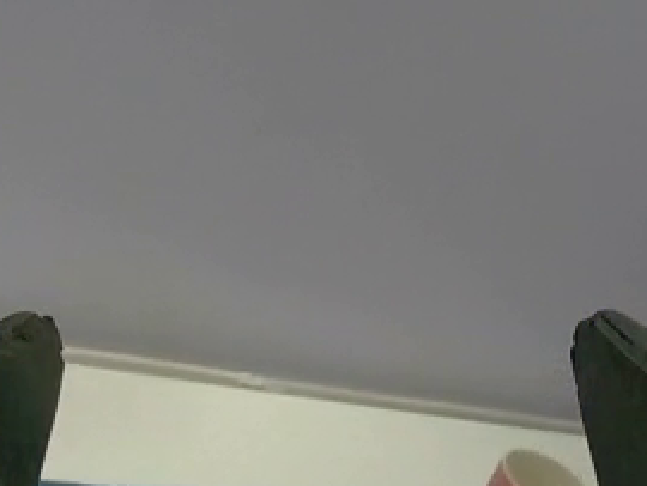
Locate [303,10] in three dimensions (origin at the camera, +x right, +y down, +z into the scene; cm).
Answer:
(-1.6, -19.1, 76.8)

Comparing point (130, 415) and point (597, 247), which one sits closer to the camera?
point (130, 415)

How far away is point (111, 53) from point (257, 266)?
244mm

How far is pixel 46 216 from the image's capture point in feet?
2.601

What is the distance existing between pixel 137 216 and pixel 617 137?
47.4cm

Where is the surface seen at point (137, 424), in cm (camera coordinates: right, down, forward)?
(-15.4, 15.1, 78.7)

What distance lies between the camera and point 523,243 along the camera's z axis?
3.141 feet

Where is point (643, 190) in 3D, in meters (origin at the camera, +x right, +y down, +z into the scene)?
(0.335, -0.055, 0.970)

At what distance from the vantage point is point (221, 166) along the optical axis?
817mm

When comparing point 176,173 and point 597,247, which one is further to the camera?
point 597,247

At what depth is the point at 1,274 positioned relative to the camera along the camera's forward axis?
2.644 ft

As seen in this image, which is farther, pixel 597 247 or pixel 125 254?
pixel 597 247

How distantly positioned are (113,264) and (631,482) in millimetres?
744

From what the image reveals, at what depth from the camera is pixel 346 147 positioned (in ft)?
2.766

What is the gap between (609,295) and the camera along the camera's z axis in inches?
40.59

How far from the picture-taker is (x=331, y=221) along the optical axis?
2.873 ft

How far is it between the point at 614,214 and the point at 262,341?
0.390 m

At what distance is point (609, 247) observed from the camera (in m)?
0.996

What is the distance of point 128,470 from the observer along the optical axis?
731mm

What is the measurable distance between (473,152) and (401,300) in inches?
6.67

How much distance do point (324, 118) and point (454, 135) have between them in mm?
130
